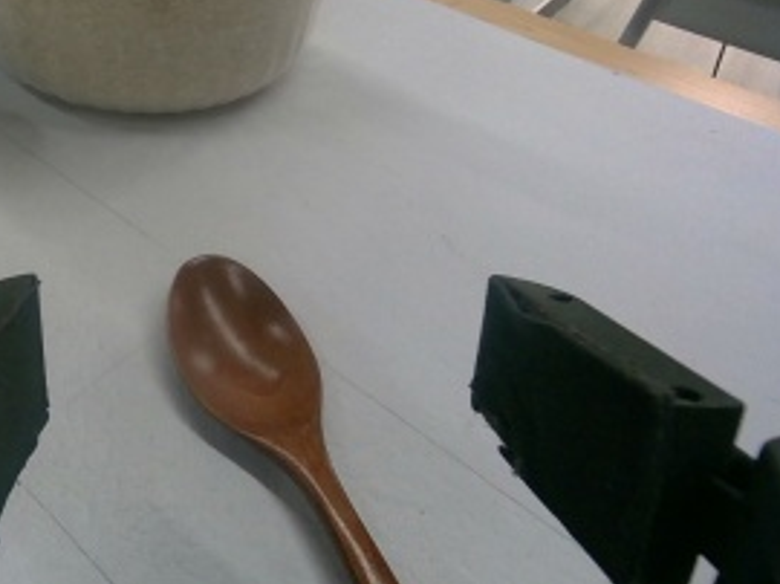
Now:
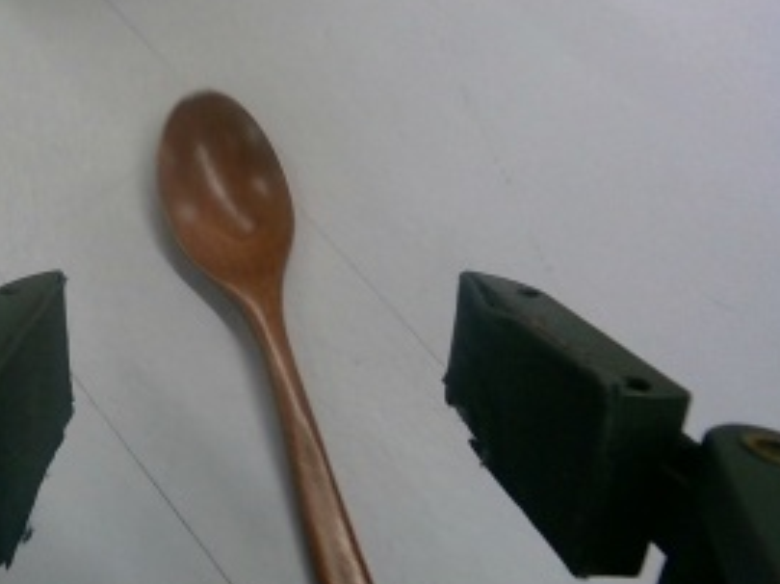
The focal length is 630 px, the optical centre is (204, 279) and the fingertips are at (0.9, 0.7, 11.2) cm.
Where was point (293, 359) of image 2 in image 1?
[354, 515]
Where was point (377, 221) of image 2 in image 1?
[400, 362]
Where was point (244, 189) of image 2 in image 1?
[260, 337]
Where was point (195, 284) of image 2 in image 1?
[226, 449]
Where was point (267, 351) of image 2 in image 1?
[320, 504]
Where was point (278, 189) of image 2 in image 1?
[296, 335]
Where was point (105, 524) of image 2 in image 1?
out of view
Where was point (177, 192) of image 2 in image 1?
[189, 340]
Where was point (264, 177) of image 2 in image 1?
[279, 323]
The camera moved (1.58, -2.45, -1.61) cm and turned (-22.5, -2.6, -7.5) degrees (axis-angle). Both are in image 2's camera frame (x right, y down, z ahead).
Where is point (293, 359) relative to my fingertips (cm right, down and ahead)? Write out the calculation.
In image 1: (354, 515)
Lens distortion: small
Without the rotation = (354, 515) rotated by (22.5, 2.6, 7.5) degrees = (359, 277)
Shift in y = 277 - 359 = -82 px
Pixels from centre = 277 - 279 = -2 px
Depth = (focal length · move down - pixels from centre · move ahead) / shift = (630 · (-2.45) - (-2) · (-1.61)) / (-82) = (-1543.5 - 3.22) / (-82) = -1546.72 / (-82) = 18.9 cm
Right of the camera = (x - centre x) · depth / focal length = (293 - 204) · 18.9 / 630 = 2.7 cm
Down from the camera = (y - centre y) · depth / focal length = (359 - 279) · 18.9 / 630 = 2.4 cm
From the fingertips = (right, down, depth) - fingertips = (2.7, 2.4, 18.9) - (0.9, 0.7, 11.2) = (1.8, 1.7, 7.7) cm
Is that point where the fingertips would close? no
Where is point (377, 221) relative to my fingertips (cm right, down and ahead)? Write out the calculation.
In image 1: (400, 362)
Lens distortion: small
Without the rotation = (400, 362) rotated by (22.5, 2.6, 7.5) degrees = (440, 139)
Shift in y = 139 - 221 = -82 px
Pixels from centre = 139 - 279 = -140 px
Depth = (focal length · move down - pixels from centre · move ahead) / shift = (630 · (-2.45) - (-140) · (-1.61)) / (-82) = (-1543.5 - 225.4) / (-82) = -1768.9 / (-82) = 21.6 cm
Right of the camera = (x - centre x) · depth / focal length = (377 - 204) · 21.6 / 630 = 5.9 cm
Down from the camera = (y - centre y) · depth / focal length = (221 - 279) · 21.6 / 630 = -2.0 cm
From the fingertips = (right, down, depth) - fingertips = (5.9, -2.0, 21.6) - (0.9, 0.7, 11.2) = (5.0, -2.7, 10.4) cm
Is that point where the fingertips would close? no
